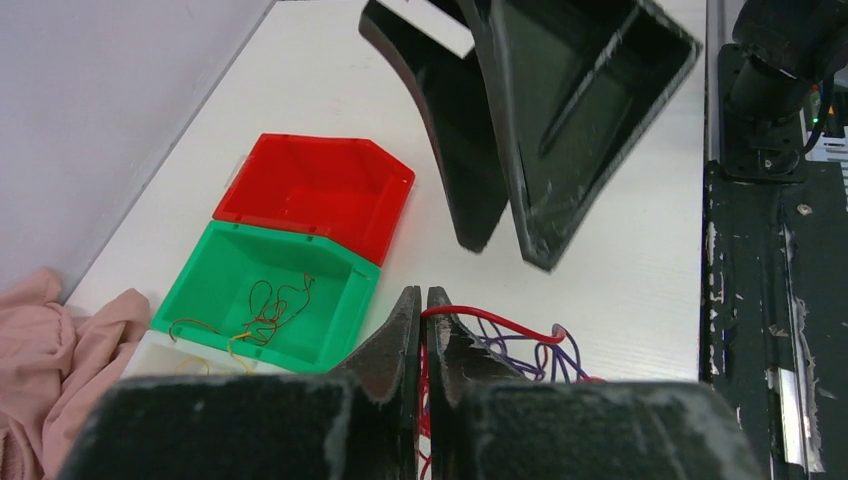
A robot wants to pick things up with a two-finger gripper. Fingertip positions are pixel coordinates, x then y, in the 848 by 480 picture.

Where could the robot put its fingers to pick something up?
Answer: [[518, 307], [532, 364]]

